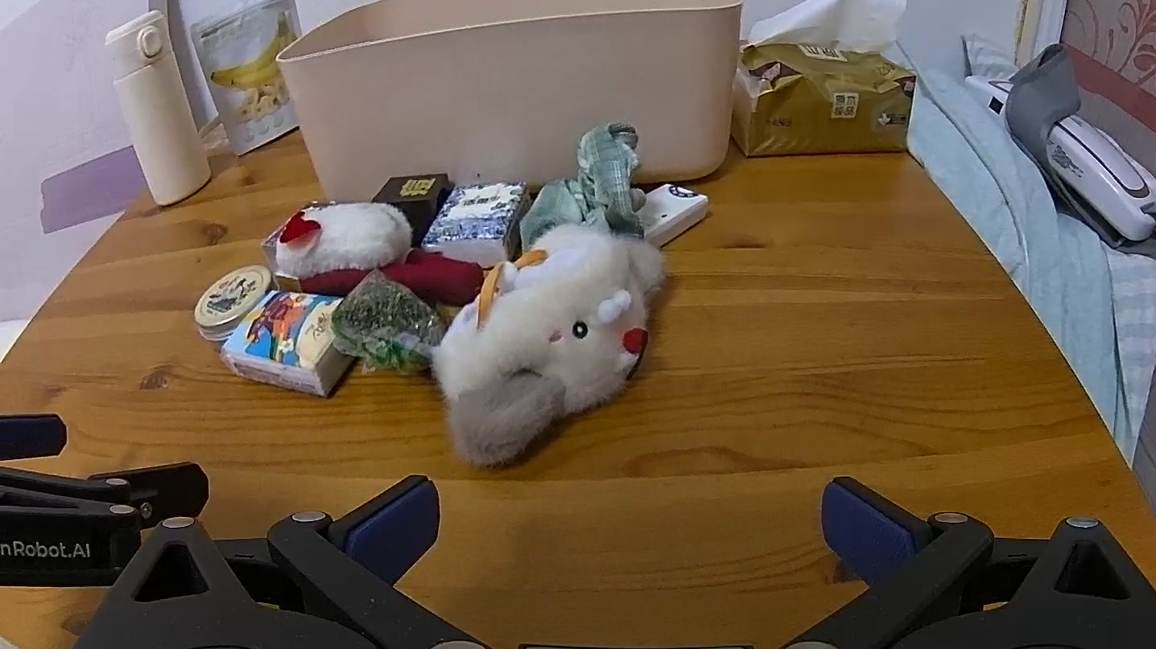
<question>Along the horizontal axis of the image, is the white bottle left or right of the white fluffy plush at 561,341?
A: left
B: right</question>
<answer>A</answer>
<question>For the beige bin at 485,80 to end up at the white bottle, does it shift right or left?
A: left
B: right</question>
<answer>A</answer>
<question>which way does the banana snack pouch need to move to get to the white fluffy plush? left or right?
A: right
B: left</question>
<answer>A</answer>
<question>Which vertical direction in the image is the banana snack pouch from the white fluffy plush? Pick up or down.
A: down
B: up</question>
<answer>B</answer>
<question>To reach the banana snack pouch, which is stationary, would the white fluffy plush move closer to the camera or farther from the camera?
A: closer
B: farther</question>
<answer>B</answer>
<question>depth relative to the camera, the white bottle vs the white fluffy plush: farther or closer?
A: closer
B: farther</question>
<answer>B</answer>
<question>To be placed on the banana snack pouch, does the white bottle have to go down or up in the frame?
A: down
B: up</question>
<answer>B</answer>
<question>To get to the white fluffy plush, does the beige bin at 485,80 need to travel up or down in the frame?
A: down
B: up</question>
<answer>A</answer>
